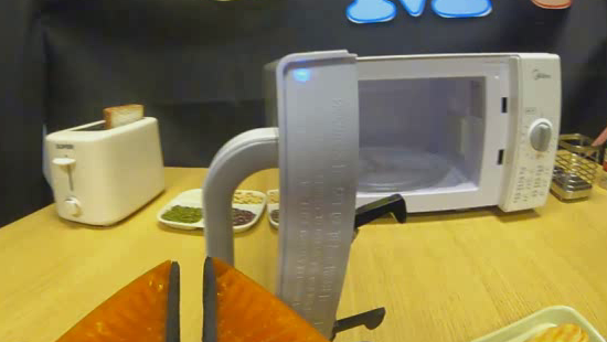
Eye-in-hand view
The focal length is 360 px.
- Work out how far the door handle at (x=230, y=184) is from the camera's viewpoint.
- Seen from the camera, the door handle at (x=230, y=184) lies at a depth of 14.7 cm.
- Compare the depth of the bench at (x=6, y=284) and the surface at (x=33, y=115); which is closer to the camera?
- Of the bench at (x=6, y=284) and the surface at (x=33, y=115), the camera is closer to the bench at (x=6, y=284).
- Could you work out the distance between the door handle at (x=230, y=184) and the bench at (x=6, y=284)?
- The actual distance between the door handle at (x=230, y=184) and the bench at (x=6, y=284) is close to 36.3 cm.
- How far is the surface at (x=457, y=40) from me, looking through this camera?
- The camera is separated from the surface at (x=457, y=40) by 69.3 cm.
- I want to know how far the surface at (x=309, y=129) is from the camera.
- The surface at (x=309, y=129) is at a depth of 13.1 cm.
